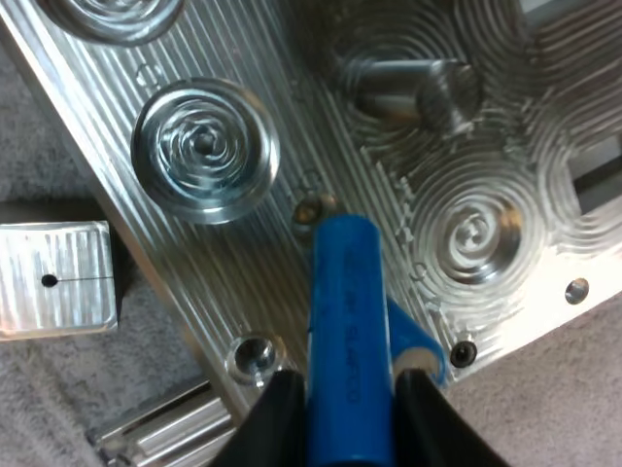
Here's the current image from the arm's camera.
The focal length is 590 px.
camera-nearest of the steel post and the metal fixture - The steel post.
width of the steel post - 0.6 inches.
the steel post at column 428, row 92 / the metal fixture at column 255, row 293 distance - 3.2 inches.
